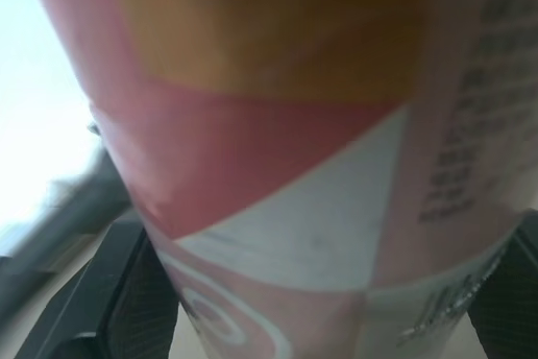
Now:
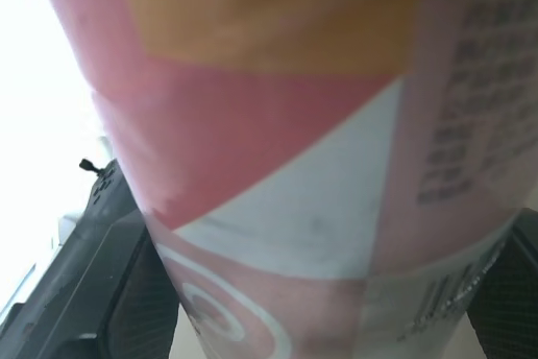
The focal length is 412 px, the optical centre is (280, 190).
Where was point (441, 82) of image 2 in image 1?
moved
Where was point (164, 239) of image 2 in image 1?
moved
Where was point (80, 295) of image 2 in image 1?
on the gripper
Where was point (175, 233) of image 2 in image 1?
moved
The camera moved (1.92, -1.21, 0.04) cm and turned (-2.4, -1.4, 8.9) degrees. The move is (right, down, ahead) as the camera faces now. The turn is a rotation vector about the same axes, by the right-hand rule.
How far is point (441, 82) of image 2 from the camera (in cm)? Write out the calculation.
Same point in image 1: it moved, so can't triangulate
Depth by eye: about 4.3 cm
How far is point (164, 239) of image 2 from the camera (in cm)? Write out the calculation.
Same point in image 1: it moved, so can't triangulate
Depth by eye: about 5.9 cm
